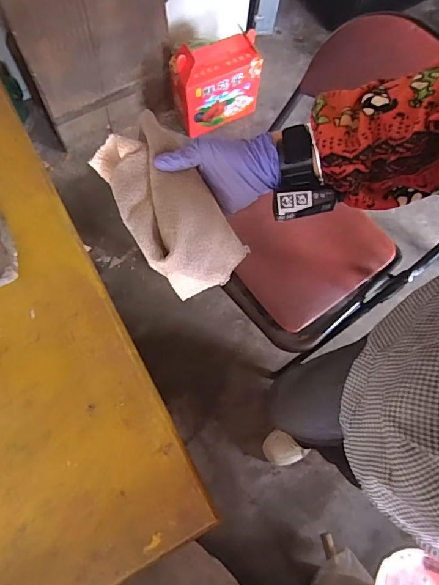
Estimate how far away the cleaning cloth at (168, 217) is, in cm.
47.0
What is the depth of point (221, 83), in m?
1.343
